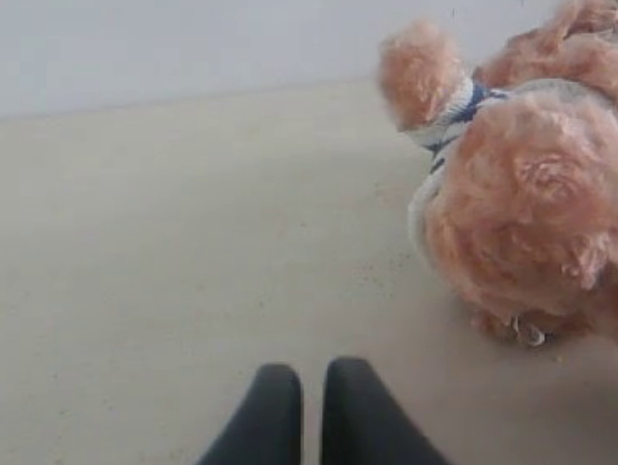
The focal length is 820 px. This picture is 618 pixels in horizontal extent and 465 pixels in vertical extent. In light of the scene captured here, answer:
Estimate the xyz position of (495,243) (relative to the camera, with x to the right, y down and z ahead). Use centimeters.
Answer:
(5.8, 0.3, 25.7)

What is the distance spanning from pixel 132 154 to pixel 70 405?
26.2cm

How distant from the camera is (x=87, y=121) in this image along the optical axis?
68.0 centimetres

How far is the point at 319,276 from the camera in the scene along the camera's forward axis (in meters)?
0.46

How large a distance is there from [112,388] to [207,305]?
0.233ft

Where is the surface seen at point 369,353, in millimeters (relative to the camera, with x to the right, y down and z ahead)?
(30, 59, 400)

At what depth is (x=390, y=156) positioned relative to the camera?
0.56 m

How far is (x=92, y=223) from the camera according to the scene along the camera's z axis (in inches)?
21.24

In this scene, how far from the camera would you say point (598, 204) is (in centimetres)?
24.6

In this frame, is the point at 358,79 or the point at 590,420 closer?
the point at 590,420

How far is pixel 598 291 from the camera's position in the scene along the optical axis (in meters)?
0.27

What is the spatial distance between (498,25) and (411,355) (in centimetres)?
35.0

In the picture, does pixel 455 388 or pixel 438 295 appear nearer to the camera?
pixel 455 388

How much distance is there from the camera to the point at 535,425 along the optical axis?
0.35 meters

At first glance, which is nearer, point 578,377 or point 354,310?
point 578,377

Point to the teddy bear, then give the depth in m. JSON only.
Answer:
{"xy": [582, 183], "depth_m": 0.244}

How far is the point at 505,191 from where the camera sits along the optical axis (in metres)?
0.25

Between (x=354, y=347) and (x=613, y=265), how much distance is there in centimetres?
17.2
